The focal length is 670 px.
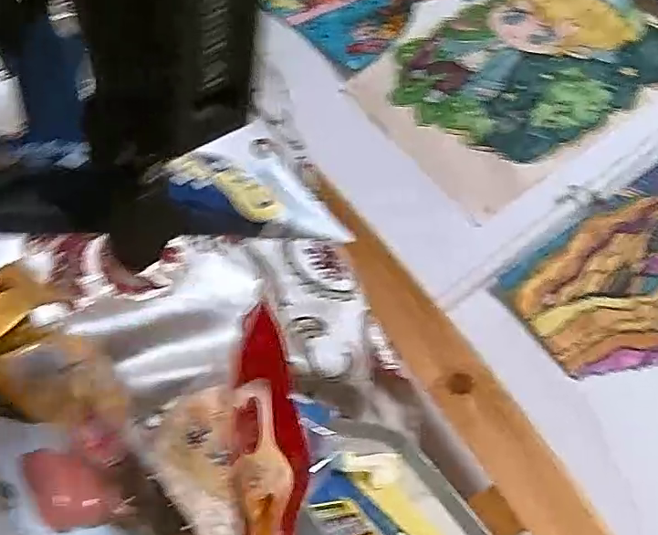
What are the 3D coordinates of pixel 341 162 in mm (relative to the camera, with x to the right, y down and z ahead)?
(16, -123, 779)

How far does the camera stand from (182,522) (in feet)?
0.844

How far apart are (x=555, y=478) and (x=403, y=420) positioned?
5.37 inches

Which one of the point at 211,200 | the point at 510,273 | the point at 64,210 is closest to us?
the point at 64,210

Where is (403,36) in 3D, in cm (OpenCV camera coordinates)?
(9.7, -30.0, 83.2)

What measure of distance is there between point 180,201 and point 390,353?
15.98 inches

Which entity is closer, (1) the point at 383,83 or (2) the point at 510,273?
(2) the point at 510,273

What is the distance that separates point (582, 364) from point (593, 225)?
0.477 feet

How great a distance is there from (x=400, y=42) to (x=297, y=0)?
192mm

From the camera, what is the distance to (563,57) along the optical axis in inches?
29.41

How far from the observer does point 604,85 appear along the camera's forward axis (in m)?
0.715

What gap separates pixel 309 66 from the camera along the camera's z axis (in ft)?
2.818

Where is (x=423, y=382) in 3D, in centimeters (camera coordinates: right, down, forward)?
(8.1, 9.7, 57.0)

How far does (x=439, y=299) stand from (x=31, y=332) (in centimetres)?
47.1

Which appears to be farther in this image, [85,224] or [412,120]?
[412,120]

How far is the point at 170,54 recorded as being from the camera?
0.104 m

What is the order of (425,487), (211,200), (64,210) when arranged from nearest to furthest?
(64,210) → (211,200) → (425,487)

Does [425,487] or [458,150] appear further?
[458,150]

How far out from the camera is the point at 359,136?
2.578 feet

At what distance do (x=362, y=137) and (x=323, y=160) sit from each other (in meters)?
0.053

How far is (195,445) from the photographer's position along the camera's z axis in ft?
0.948

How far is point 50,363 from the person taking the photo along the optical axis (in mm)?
265

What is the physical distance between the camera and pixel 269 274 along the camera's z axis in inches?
17.99
